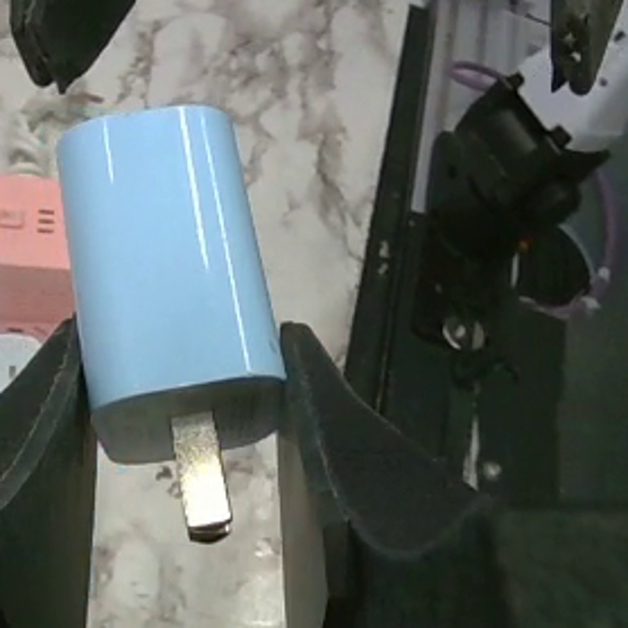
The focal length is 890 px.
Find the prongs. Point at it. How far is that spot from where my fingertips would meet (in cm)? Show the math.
Where the fingertips would meet: pixel (193, 344), depth ≈ 14.9 cm
Prongs: pixel (208, 489), depth ≈ 12.0 cm
Forward = object depth − fingertip depth = 12.0 − 14.9 = -2.9 cm
Right of the fingertips ≈ 0.3 cm
Down from the fingertips ≈ 1.6 cm
Straight-line distance = √(forward² + right² + down²) = √((-2.9)² + 0.3² + 1.6²) = 3.3 cm
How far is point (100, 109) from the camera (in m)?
0.658
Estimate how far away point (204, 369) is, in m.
0.112
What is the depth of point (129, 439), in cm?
12.3
